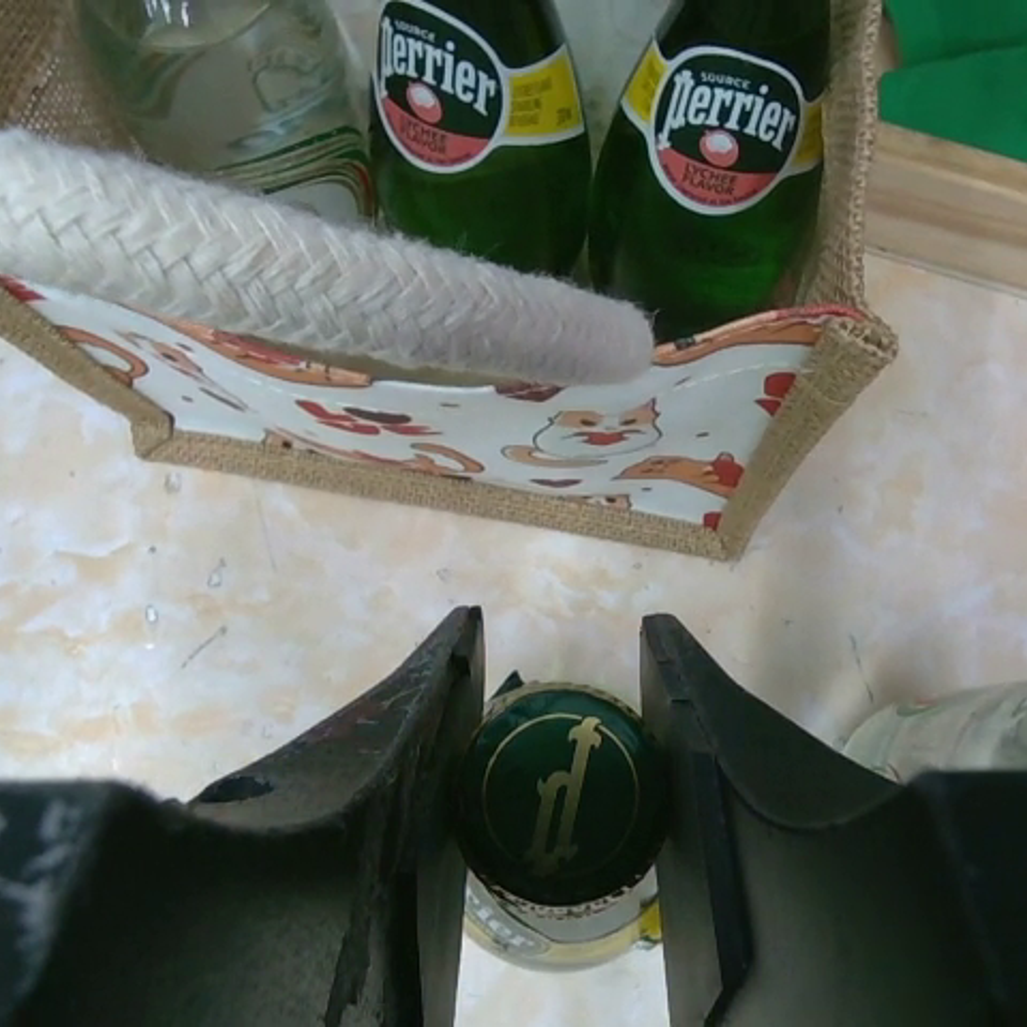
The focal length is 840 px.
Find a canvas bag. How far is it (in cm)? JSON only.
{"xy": [726, 411], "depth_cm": 20.5}
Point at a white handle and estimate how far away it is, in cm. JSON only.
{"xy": [108, 225], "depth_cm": 6.0}
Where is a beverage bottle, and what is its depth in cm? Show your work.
Location: (478, 127)
Opposite edges: (371, 138), (585, 138)
Size in pixels = 585 - 371 = 214 px
Actual size ≈ 5.9 cm
Depth = focal length * actual size / size in pixels = 840 * 5.9 / 214 = 23.2 cm
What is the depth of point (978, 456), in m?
0.316
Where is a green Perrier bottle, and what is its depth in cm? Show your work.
Location: (559, 775)
Opposite edges: (457, 819), (664, 829)
Size in pixels = sqrt((664 - 457)^2 + (829 - 819)^2) = 207 px
Actual size ≈ 2.6 cm
Depth = focal length * actual size / size in pixels = 840 * 2.6 / 207 = 10.6 cm
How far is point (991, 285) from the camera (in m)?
0.333
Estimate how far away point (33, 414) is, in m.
0.302
